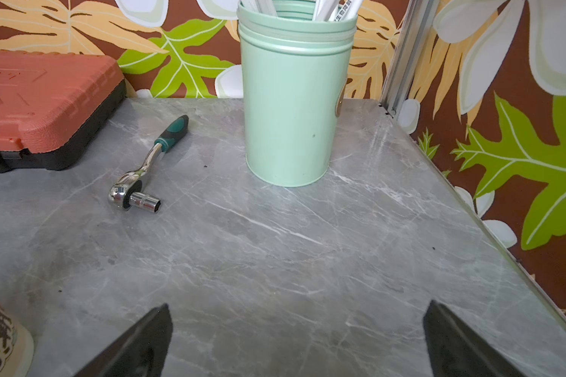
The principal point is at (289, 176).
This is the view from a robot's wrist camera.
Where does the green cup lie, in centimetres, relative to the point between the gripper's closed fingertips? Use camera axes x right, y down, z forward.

(0.2, -14.2, 10.5)

